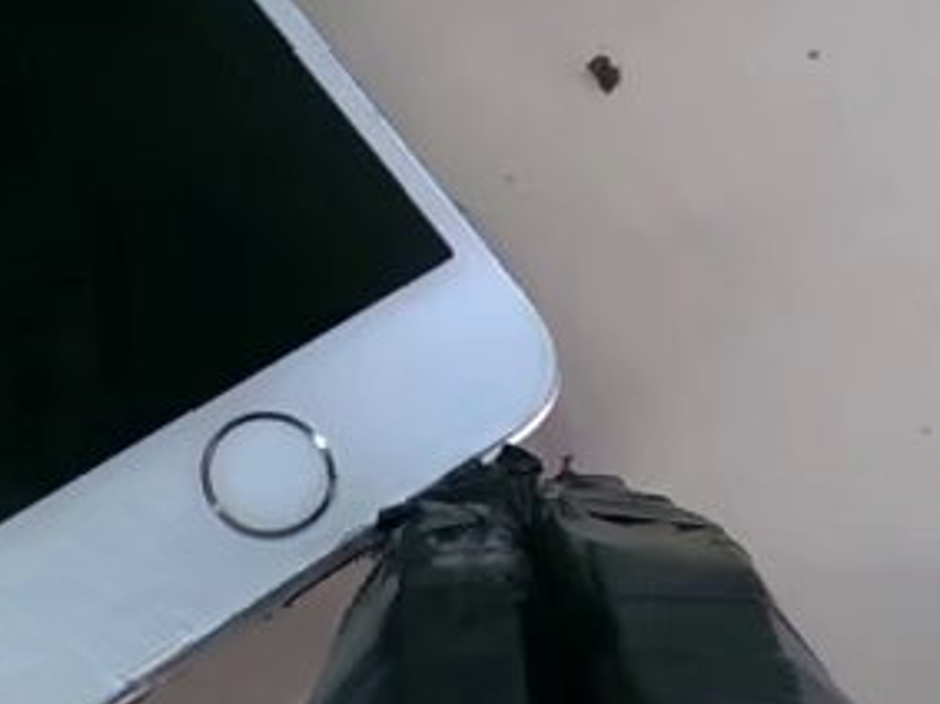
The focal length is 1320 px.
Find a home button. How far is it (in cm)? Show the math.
Pixel: (267, 473)
Edge pixels: (200, 474), (333, 474)
Size in the image = 333 − 200 = 133 px
True size ≈ 1.1 cm
Depth = focal length × true size ÷ size in the image = 1320 × 1.1 ÷ 133 = 10.9 cm
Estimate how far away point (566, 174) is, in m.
0.127
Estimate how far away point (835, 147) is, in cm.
13.9
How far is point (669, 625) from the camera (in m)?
0.069
